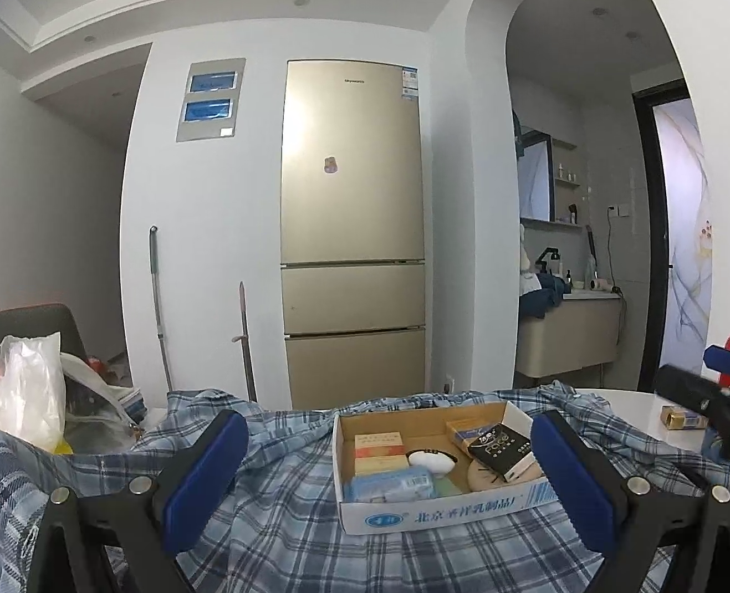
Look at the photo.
- Tell me the distance from the viewpoint to pixel <382, 462>. Answer in feet.
- approx. 1 foot
- Which one's further back, the cardboard box at <434, 512> or pixel <663, 293>?
- pixel <663, 293>
- what is distance of pixel <245, 204> to the camera
Answer in feet.
- approx. 5 feet
- Distance from camera to pixel <246, 178>: does it exceed 2 feet?
- yes
- Distance, pixel <554, 83> to the cardboard box at <434, 512>? Answer in feet.
- approx. 9 feet
